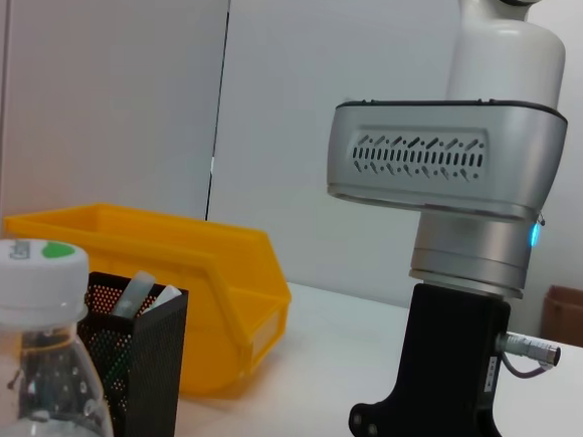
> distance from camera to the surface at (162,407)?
377 mm
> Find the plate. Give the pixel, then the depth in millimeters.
I can't spot any plate.
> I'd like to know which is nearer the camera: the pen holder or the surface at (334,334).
the pen holder
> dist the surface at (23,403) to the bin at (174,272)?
296 mm
